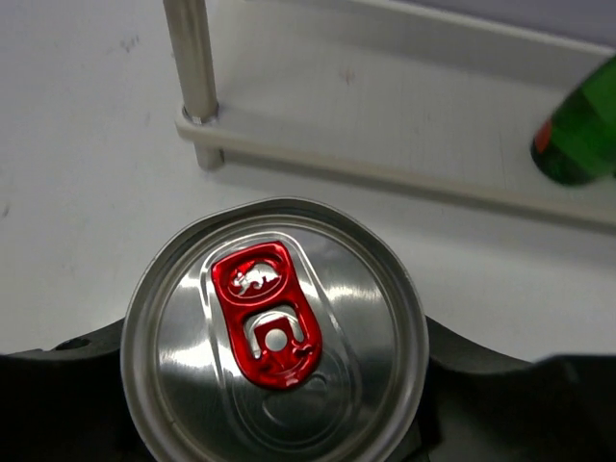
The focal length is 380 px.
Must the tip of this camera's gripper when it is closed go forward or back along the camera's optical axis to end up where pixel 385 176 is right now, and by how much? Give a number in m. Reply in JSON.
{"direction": "forward", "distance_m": 0.153}

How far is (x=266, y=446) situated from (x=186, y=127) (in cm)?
26.1

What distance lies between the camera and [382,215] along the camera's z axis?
1.150 feet

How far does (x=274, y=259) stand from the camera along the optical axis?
9.1 cm

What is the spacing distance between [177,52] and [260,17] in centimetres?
14.5

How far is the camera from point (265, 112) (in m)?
0.302

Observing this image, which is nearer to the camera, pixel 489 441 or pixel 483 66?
pixel 489 441

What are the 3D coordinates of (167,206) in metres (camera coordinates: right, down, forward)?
(-0.121, -0.024, 0.329)

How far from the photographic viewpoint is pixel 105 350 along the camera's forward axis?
2.78 inches

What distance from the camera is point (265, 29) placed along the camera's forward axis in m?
0.343

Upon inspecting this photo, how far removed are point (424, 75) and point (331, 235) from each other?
30.4 centimetres

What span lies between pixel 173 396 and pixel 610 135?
12.17 inches

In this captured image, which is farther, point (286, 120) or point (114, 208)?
point (114, 208)

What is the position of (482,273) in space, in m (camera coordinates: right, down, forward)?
(0.158, 0.036, 0.337)

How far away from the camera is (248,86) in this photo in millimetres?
311

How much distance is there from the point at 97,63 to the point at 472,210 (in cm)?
40.9

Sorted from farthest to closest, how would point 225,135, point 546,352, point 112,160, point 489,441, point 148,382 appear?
point 112,160 > point 546,352 > point 225,135 > point 148,382 > point 489,441

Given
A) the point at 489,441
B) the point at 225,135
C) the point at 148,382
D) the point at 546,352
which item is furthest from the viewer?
the point at 546,352

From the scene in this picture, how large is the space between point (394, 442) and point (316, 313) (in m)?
0.030

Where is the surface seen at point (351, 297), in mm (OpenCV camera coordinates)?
(11, 15, 89)

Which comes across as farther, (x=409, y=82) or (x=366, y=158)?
(x=409, y=82)

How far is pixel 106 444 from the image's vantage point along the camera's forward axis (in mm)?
65

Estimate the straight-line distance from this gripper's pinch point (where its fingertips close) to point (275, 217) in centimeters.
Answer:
5.7

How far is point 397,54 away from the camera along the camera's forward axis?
0.350m

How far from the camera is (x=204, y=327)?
8.4cm

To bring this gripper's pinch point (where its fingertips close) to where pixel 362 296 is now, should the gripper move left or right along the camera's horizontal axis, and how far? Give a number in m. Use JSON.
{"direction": "right", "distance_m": 0.019}

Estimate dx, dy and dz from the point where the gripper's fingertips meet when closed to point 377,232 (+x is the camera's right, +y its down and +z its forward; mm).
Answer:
(70, -19, 193)
